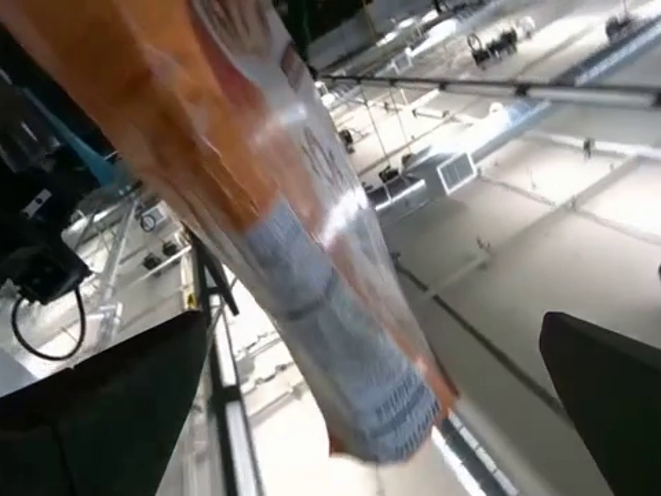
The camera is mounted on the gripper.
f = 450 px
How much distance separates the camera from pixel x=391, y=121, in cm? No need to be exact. approximately 514 centimetres
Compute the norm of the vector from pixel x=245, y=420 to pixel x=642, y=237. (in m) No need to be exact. approximately 2.56 metres
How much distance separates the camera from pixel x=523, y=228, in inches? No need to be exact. approximately 131 inches
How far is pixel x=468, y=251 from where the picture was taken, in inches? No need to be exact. approximately 137 inches
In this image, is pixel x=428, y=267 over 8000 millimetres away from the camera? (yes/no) no
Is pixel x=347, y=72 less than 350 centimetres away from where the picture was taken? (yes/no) no
